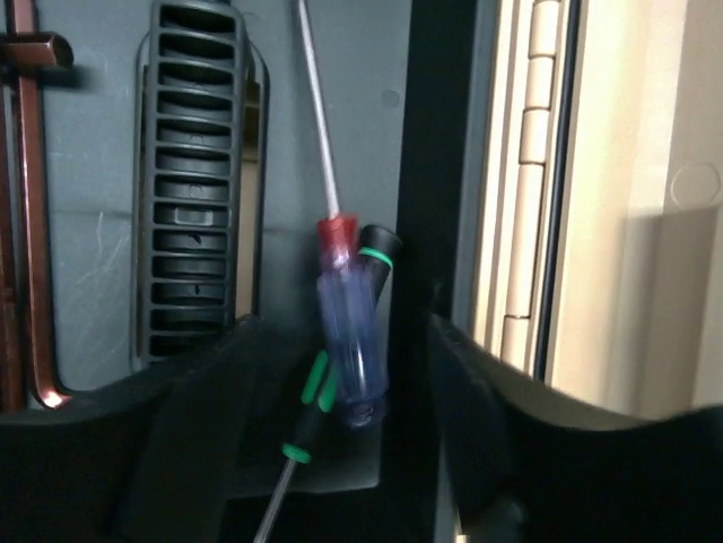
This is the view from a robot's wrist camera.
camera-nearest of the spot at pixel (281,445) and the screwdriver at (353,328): The screwdriver at (353,328)
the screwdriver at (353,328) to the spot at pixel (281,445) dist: 0.080m
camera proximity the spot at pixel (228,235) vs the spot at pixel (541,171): The spot at pixel (228,235)
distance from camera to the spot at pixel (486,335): 0.170m
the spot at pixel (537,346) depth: 0.167m
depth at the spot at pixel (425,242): 0.183m
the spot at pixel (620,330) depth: 0.162m
